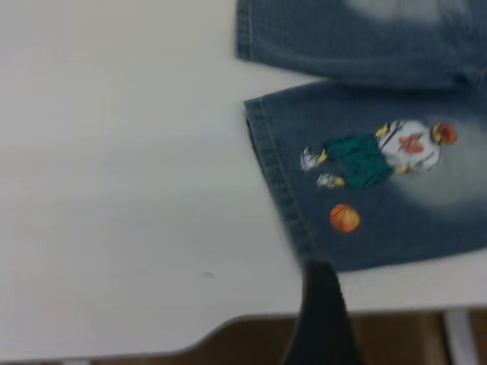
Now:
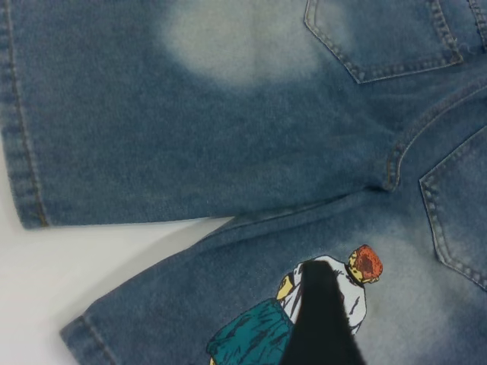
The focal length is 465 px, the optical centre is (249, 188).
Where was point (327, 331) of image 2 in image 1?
on the gripper
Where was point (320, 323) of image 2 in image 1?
on the gripper
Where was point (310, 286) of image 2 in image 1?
on the gripper
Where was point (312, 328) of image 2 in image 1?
on the gripper
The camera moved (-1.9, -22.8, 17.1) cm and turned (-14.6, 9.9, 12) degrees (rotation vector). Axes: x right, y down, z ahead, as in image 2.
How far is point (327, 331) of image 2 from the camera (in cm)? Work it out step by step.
Same point in image 1: it moves with the camera, so can't triangulate
Estimated depth ≈ 9.1 cm
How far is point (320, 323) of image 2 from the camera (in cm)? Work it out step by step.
Same point in image 1: it moves with the camera, so can't triangulate
Estimated depth ≈ 9.4 cm
